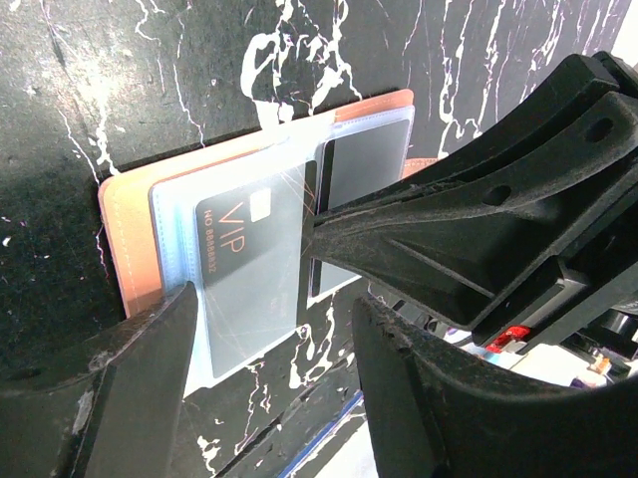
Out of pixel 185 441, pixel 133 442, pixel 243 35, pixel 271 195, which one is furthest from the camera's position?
pixel 185 441

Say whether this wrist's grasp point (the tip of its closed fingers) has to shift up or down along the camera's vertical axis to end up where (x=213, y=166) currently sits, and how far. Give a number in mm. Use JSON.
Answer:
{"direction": "up", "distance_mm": 43}

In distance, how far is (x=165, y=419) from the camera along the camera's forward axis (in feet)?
0.361

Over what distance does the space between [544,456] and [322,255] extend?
143 millimetres

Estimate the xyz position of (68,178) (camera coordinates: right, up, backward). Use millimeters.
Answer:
(-66, 16, -107)

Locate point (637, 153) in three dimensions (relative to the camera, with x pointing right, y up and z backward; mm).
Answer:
(87, 23, -127)

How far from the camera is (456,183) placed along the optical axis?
0.542 ft

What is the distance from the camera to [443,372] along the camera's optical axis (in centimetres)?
7.9

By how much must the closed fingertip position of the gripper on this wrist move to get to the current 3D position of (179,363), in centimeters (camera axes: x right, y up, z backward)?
(-2.4, -1.8, 2.4)

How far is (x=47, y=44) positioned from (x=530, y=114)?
0.149 meters

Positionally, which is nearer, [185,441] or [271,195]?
[271,195]

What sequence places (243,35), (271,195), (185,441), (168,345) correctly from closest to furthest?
(168,345), (243,35), (271,195), (185,441)

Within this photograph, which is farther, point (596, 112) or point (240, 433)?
point (240, 433)

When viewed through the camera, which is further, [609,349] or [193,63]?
[609,349]

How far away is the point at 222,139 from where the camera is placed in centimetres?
14.2

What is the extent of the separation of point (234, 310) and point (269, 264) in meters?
0.023

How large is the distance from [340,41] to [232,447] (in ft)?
0.700

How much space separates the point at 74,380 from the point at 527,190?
0.134m

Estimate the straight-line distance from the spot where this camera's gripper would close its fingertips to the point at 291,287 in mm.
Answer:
45

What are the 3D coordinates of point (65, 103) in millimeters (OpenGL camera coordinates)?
(-62, 33, -99)

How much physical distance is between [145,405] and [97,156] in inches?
2.59

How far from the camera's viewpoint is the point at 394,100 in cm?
20.1

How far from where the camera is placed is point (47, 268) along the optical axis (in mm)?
112

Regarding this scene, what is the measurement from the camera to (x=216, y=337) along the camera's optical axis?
0.547ft

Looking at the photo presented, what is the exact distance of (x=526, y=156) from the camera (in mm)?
147

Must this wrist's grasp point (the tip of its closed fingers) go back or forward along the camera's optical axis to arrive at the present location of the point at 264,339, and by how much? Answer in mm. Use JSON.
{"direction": "forward", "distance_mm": 45}

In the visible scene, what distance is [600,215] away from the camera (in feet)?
0.456
